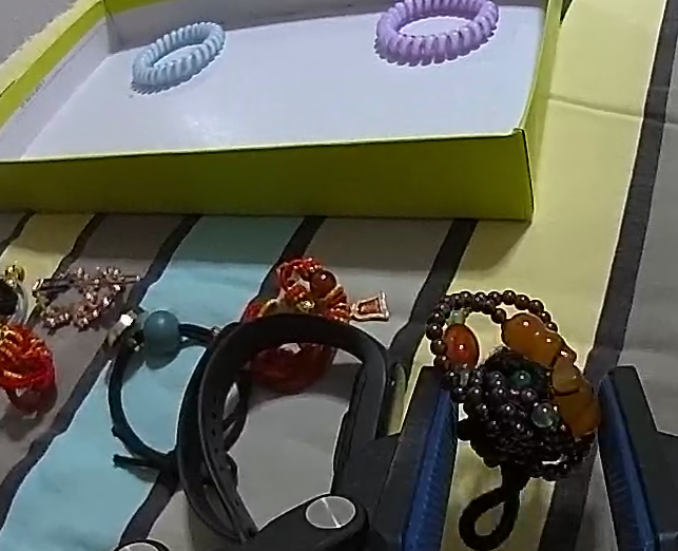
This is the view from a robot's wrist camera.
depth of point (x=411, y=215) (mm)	205
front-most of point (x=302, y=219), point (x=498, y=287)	point (x=498, y=287)
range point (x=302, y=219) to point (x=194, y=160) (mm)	42
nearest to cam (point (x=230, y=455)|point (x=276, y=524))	point (x=276, y=524)
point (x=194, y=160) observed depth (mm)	215
